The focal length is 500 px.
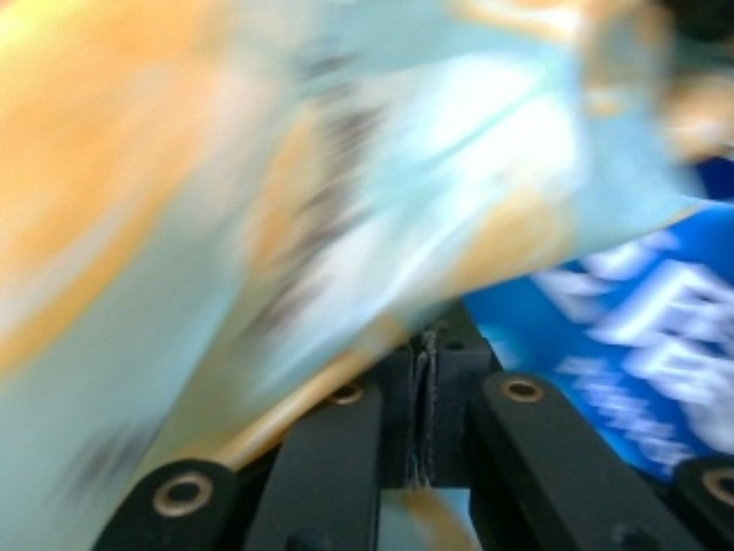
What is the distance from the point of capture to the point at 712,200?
0.110 metres

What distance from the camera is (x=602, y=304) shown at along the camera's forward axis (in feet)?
0.358

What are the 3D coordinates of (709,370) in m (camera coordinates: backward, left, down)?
(-0.116, -0.080, 0.022)

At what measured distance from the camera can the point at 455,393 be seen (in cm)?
7.9

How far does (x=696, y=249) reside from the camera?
108mm

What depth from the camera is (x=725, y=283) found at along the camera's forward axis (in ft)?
0.397

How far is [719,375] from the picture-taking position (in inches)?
4.56

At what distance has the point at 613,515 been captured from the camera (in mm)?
49

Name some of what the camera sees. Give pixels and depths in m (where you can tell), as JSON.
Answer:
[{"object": "cloth", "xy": [219, 230]}, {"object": "blue package", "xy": [700, 345], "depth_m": 0.118}]

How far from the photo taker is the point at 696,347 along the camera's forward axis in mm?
118

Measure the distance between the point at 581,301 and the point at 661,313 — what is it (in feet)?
0.106

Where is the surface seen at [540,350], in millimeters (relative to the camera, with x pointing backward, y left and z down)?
(-106, -37, 16)

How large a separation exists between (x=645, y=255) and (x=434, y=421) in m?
0.060
